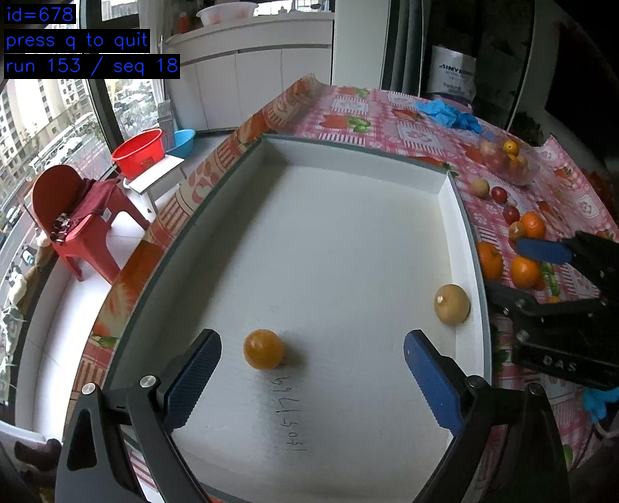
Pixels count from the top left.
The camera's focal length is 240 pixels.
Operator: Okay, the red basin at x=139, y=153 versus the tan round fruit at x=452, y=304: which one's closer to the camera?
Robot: the tan round fruit
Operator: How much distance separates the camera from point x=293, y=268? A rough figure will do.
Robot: ~174 mm
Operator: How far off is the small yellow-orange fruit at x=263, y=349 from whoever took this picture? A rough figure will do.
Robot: ~119 mm
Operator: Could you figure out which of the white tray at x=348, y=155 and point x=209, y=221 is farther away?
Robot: the white tray at x=348, y=155
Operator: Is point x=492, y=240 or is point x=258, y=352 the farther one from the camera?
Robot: point x=492, y=240
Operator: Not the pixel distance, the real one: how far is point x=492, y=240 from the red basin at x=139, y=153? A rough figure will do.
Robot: ~1413 mm
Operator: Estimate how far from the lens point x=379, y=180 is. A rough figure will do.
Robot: ~244 mm
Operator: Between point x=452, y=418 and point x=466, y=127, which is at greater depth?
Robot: point x=466, y=127
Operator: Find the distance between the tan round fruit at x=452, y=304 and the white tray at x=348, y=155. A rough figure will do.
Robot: ~179 mm
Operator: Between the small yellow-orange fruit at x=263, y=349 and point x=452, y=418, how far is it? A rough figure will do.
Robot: ~95 mm
